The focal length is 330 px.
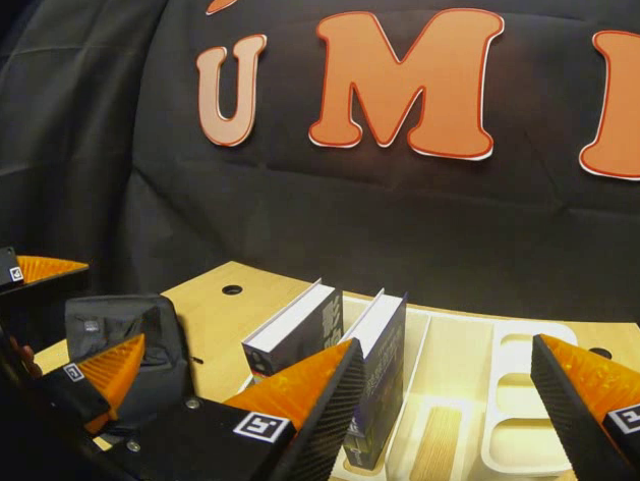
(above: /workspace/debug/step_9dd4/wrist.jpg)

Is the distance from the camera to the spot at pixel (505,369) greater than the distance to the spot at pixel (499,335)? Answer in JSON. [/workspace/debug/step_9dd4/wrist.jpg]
{"value": false}
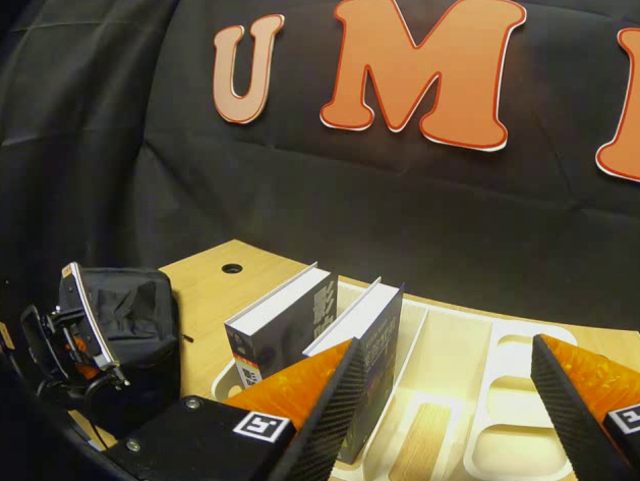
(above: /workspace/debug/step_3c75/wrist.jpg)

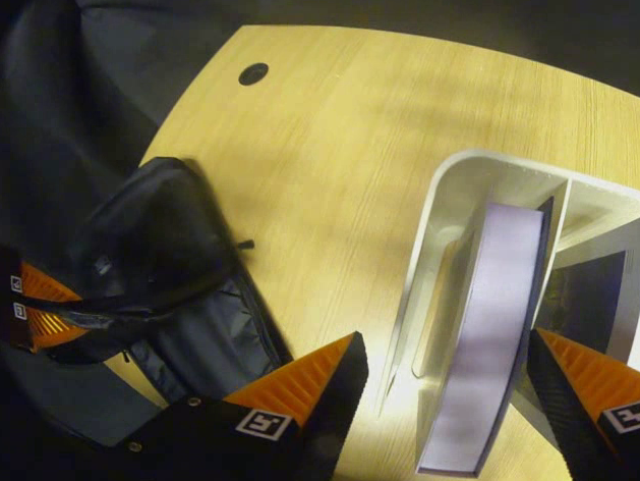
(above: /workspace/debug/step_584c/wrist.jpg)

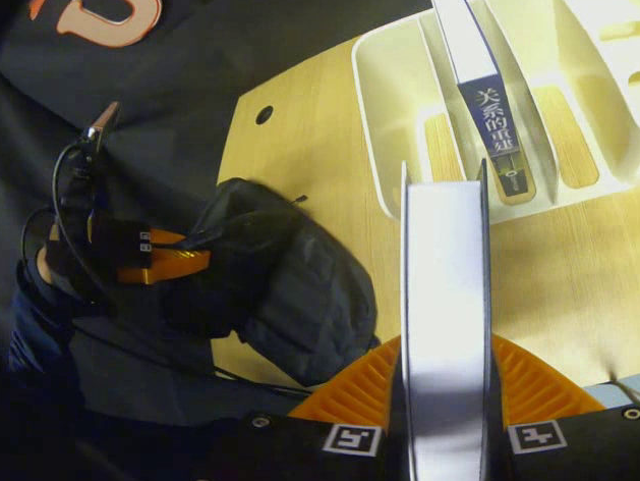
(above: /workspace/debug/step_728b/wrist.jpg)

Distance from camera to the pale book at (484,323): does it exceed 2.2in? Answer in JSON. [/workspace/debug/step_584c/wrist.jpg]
{"value": true}
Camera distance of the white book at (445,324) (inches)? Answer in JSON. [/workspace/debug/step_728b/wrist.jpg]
{"value_in": 4.5}
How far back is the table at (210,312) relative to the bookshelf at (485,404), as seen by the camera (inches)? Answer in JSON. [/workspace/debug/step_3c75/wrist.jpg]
{"value_in": 16.0}
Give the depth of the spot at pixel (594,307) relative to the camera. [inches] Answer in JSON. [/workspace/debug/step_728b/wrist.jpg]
{"value_in": 9.9}
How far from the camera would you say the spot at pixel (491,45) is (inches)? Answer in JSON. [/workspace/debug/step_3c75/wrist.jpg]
{"value_in": 14.0}
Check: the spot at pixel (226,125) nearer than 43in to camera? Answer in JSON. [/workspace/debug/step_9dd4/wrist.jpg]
{"value": true}
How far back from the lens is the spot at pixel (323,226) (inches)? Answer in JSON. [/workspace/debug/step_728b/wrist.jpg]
{"value_in": 20.4}
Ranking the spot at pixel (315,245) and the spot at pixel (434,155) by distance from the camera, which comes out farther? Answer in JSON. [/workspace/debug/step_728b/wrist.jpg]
{"value": "spot at pixel (315,245)"}
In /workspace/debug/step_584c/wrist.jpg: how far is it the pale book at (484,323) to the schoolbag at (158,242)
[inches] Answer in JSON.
{"value_in": 15.8}
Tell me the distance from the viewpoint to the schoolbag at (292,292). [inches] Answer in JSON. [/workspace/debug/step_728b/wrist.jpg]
{"value_in": 19.1}
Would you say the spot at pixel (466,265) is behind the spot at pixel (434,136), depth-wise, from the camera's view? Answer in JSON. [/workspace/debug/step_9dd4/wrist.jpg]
{"value": true}
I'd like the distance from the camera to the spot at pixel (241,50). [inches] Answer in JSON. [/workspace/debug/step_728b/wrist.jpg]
{"value_in": 24.1}
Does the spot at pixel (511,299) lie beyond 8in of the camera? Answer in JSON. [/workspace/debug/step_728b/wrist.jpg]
{"value": true}
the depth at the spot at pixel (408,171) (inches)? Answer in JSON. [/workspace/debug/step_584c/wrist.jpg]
{"value_in": 14.4}
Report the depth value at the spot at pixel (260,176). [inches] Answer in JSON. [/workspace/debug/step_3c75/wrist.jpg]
{"value_in": 30.5}
